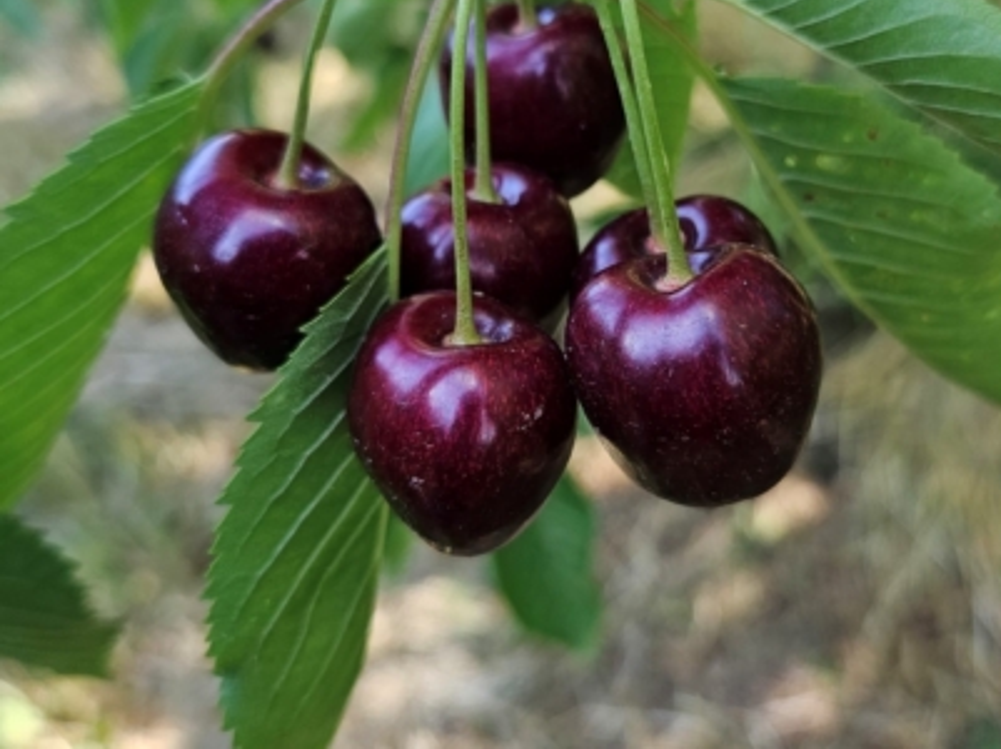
1. Verify: width of the cherry at (460, 420) > 5.1 cm?
No
2. How far does the camera sit from the cherry at (460, 420) (cm)?
About 19 cm
3. I'd like the distance from the camera to the cherry stem at (455, 103). I need it in cm.
About 19 cm
